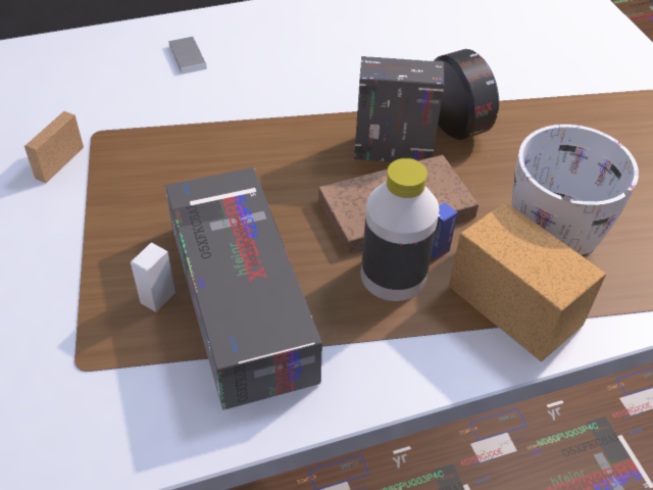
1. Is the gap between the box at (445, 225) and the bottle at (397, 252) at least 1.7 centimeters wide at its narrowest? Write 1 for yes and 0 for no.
0
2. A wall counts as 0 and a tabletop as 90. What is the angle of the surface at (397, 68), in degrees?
90°
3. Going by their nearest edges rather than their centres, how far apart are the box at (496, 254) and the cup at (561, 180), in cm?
0.8 centimeters
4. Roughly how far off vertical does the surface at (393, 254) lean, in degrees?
0°
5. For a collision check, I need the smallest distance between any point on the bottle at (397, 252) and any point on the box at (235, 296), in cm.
6.5 centimeters
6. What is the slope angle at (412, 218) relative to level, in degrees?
57°
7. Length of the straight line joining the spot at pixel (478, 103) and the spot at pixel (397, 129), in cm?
8.0 centimeters
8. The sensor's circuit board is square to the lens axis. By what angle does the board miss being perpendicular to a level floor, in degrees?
48°
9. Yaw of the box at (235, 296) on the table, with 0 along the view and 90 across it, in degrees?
20°
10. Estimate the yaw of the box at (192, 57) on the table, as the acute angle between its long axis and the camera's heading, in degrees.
23°
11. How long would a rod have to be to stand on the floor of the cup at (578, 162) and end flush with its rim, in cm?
8.9 centimeters
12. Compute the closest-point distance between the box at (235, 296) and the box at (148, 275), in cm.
1.2 centimeters
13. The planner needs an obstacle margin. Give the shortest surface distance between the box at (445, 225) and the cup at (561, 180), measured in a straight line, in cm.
4.9 centimeters
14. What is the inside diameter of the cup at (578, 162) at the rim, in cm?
9.0 centimeters
